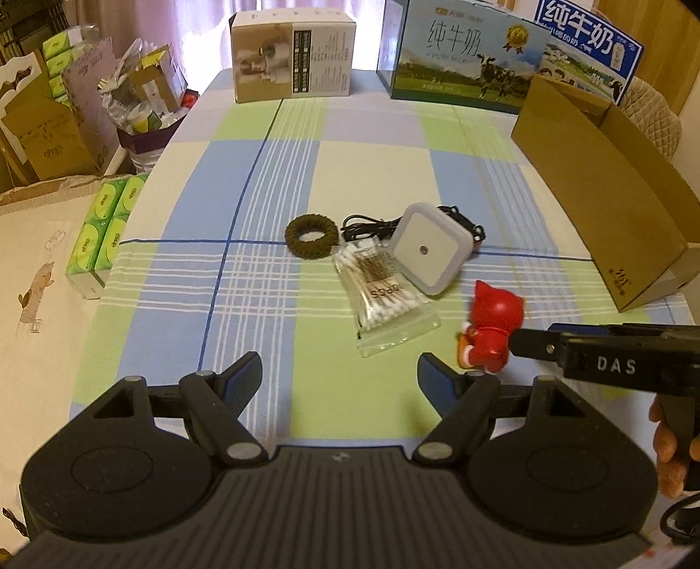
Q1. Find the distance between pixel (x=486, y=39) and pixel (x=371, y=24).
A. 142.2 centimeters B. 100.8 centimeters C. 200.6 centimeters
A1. B. 100.8 centimeters

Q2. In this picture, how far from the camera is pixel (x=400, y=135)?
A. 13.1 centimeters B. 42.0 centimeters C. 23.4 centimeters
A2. B. 42.0 centimeters

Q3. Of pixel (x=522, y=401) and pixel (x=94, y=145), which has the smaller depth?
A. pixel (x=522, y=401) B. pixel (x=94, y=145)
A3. A. pixel (x=522, y=401)

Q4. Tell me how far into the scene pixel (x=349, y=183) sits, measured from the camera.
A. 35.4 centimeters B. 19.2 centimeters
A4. A. 35.4 centimeters

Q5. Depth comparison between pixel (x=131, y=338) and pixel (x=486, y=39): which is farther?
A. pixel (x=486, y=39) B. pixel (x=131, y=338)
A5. A. pixel (x=486, y=39)

